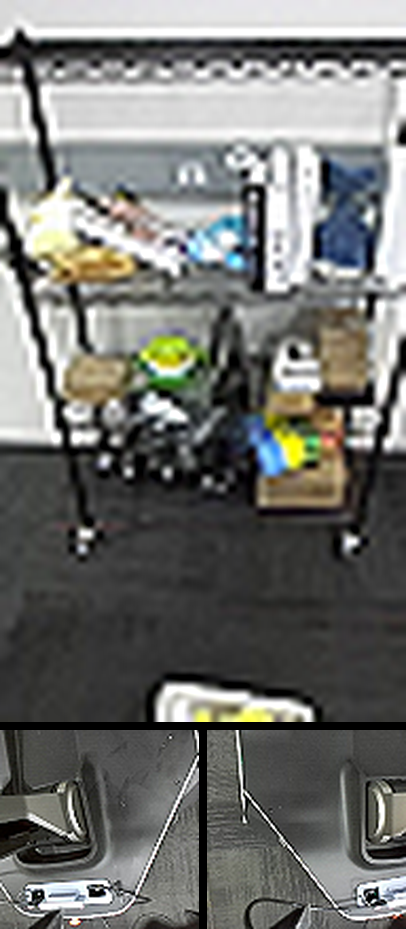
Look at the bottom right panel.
1. Quick one: the spot at pixel <402, 885> or the spot at pixel <261, 889>, which is farther out from the camera?
The spot at pixel <261, 889>.
2. How far back from the lens is the spot at pixel <387, 862>? Report lengths in meters. No need to be exact.
Around 0.39 metres.
3. Report the depth value at the spot at pixel <339, 741>. Report lengths in meters. No need to be exact.
Around 0.39 metres.
